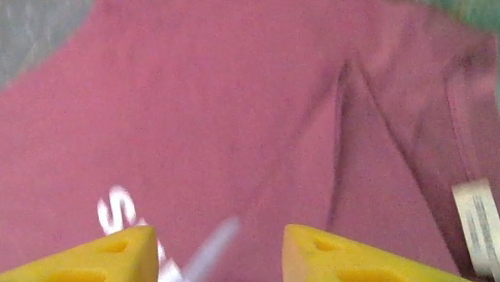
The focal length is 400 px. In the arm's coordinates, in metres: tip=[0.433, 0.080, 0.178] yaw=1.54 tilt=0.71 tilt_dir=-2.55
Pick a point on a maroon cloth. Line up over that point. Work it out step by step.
Maroon cloth: pixel (252, 74)
Spot straight below the gripper: (340, 177)
Offset right in the image ≈ -0.054 m
Offset up in the image ≈ 0.063 m
Image right, in the arm's axes = (cos(yaw), sin(yaw)) = (cos(1.54), sin(1.54)) = (0.031, 1.000)
Image up, in the arm's axes = (-sin(yaw), cos(yaw)) = (-1.000, 0.031)
Move = offset right × image right + offset up × image up = -0.054 × (0.031, 1.000) + 0.063 × (-1.000, 0.031) = (-0.065, -0.052) m
Target = tip + move = (0.433, 0.080) + (-0.065, -0.052) = (0.368, 0.028) m
Distance to move = √((-0.065)² + (-0.052)²) = 0.083 m
Lined up before moving (within 0.02 m)? 0.083 ≥ 0.02, so no
